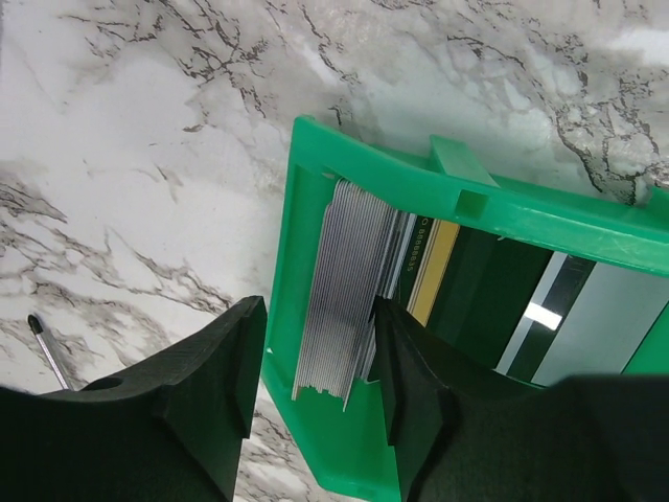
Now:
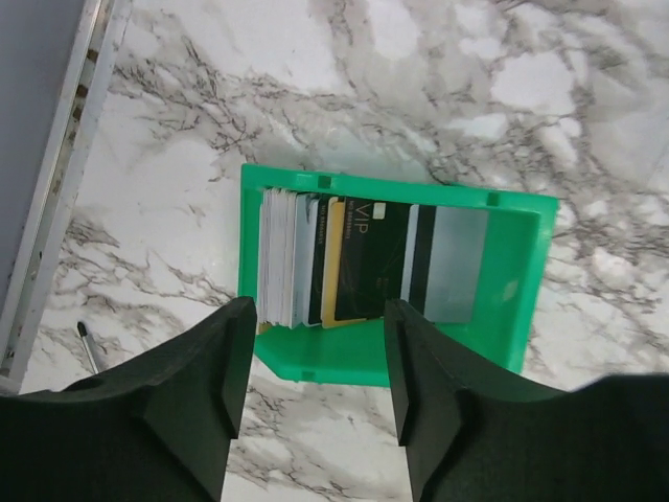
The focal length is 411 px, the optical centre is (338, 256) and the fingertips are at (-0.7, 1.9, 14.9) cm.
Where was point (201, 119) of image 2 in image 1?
[165, 22]
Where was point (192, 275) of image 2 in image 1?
[171, 268]
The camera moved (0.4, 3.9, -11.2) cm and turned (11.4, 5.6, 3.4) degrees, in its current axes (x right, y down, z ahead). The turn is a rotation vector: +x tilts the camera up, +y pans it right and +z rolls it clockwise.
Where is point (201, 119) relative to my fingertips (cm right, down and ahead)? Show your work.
In image 1: (165, 22)
Lens distortion: small
Corrected for the turn = (165, 22) rotated by (-11.4, -5.6, -3.4) degrees = (122, 123)
Disparity in x = 122 - 201 = -79 px
Pixels from centre = 122 - 338 = -216 px
Depth = (focal length · move right - pixels from centre · move ahead) / disparity = (411 · 0.4 - (-216) · (-11.2)) / (-79) = (164.4 - 2419.2) / (-79) = -2254.8 / (-79) = 28.5 cm
Right of the camera = (x - centre x) · depth / focal length = (201 - 338) · 28.5 / 411 = -9.5 cm
Down from the camera = (y - centre y) · depth / focal length = (119 - 256) · 28.5 / 411 = -9.5 cm
Offset = (right, down, depth) - fingertips = (-9.5, -9.5, 28.5) - (-0.7, 1.9, 14.9) = (-8.8, -11.4, 13.6) cm
Would closing now pinch that exact spot? no
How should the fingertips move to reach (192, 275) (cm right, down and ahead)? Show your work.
In image 1: (171, 268)
Lens distortion: small
Corrected for the turn = (171, 268) rotated by (-11.4, -5.6, -3.4) degrees = (120, 366)
Disparity in y = 366 - 275 = 91 px
Pixels from centre = 366 - 256 = 110 px
Depth = (focal length · move down - pixels from centre · move ahead) / disparity = (411 · 3.9 - 110 · (-11.2)) / 91 = (1602.9 - (-1232)) / 91 = 2834.9 / 91 = 31.2 cm
Right of the camera = (x - centre x) · depth / focal length = (192 - 338) · 31.2 / 411 = -11.1 cm
Down from the camera = (y - centre y) · depth / focal length = (275 - 256) · 31.2 / 411 = 1.4 cm
Offset = (right, down, depth) - fingertips = (-11.1, 1.4, 31.2) - (-0.7, 1.9, 14.9) = (-10.4, -0.5, 16.3) cm
Would closing now pinch that exact spot? no
